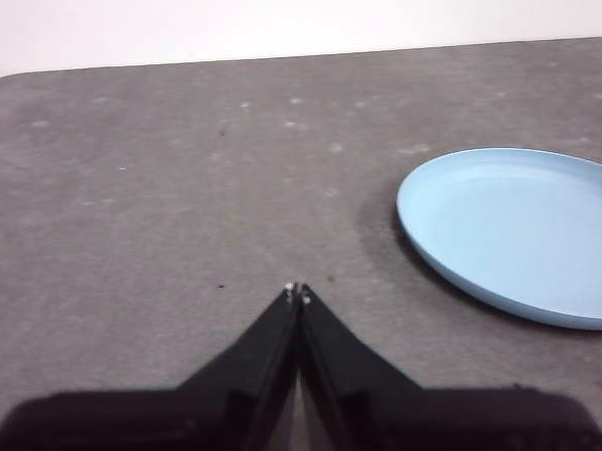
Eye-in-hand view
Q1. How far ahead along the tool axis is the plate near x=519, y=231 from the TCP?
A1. 7.8 in

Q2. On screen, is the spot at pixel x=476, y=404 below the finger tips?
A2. yes

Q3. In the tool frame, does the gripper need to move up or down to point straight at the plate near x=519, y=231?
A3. down

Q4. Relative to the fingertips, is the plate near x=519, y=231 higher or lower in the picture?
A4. higher

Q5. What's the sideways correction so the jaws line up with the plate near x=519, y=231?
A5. 6.4 in to the right

